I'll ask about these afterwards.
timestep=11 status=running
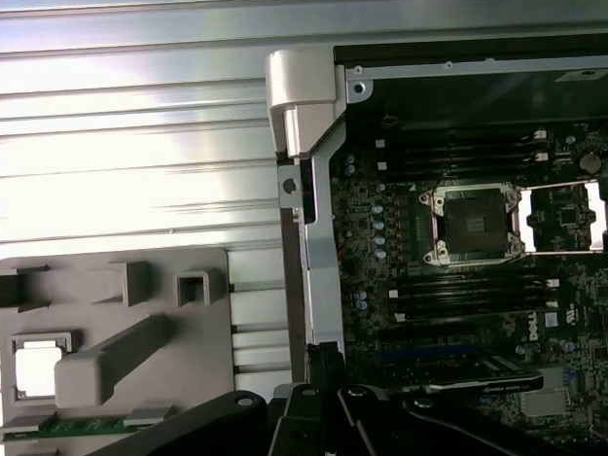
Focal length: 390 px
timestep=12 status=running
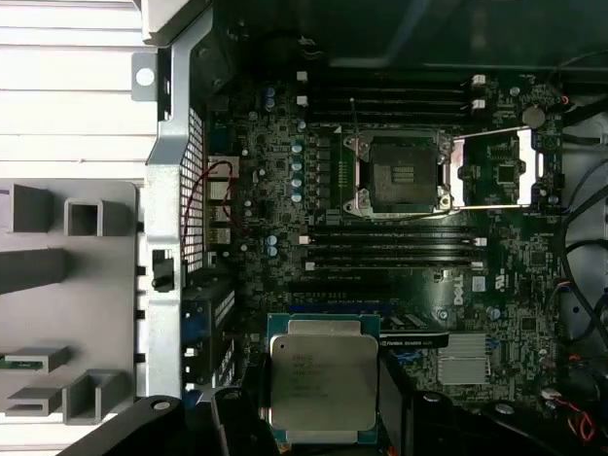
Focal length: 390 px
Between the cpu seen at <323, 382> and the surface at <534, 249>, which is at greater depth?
My answer is the surface at <534, 249>.
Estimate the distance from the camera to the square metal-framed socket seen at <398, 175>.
33.3 cm.
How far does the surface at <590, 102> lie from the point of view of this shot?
35.7 cm, roughly.
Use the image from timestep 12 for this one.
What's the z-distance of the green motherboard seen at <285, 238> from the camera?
Roughly 33.1 cm from the viewpoint.
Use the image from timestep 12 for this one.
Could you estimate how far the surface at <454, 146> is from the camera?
Close to 32.8 cm.
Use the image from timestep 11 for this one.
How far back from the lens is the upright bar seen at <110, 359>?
24.2 cm from the camera.
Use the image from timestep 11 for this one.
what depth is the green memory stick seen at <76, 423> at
The camera is 34.7 cm from the green memory stick seen at <76, 423>.
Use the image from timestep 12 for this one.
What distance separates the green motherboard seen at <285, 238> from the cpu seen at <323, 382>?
Close to 18.9 cm.
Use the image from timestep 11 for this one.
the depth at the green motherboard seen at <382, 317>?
Approximately 35.5 cm.
